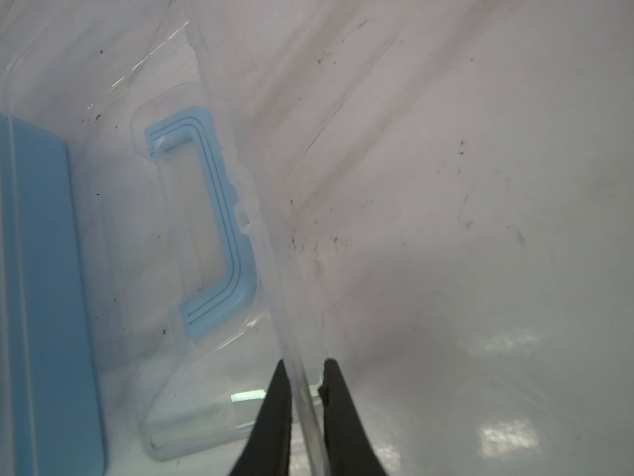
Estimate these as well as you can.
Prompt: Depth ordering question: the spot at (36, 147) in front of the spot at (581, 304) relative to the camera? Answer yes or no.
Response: no

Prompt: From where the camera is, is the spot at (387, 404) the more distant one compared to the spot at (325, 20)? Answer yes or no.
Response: no

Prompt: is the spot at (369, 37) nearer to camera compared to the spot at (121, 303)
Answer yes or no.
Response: yes

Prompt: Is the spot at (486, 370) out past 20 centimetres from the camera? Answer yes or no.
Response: no

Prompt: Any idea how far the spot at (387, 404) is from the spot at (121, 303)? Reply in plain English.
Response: Taking depth into account, the spot at (387, 404) and the spot at (121, 303) are 17.4 centimetres apart.

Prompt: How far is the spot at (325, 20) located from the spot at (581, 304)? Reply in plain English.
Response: A straight line from the spot at (325, 20) to the spot at (581, 304) would be 17.2 centimetres long.

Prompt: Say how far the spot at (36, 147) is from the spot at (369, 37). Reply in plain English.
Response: Taking depth into account, the spot at (36, 147) and the spot at (369, 37) are 23.4 centimetres apart.

